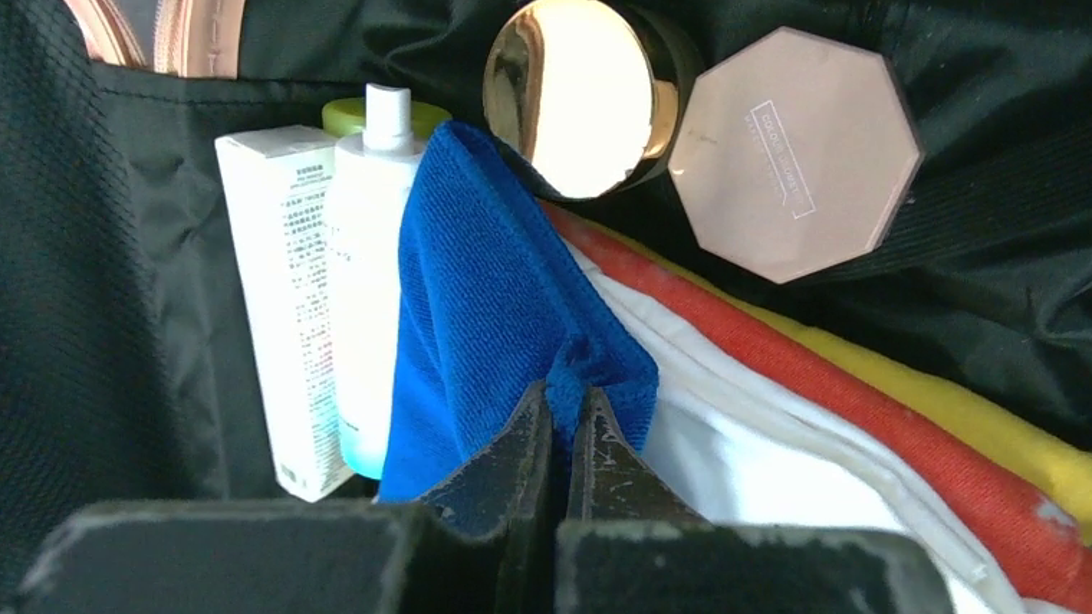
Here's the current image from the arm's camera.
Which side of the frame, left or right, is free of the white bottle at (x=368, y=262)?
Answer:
right
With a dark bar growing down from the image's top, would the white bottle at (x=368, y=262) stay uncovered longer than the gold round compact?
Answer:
yes
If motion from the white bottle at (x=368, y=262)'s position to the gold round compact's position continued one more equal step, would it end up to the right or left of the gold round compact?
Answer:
right
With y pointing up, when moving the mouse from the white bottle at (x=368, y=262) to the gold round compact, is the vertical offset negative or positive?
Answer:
positive
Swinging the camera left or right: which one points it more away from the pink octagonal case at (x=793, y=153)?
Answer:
left
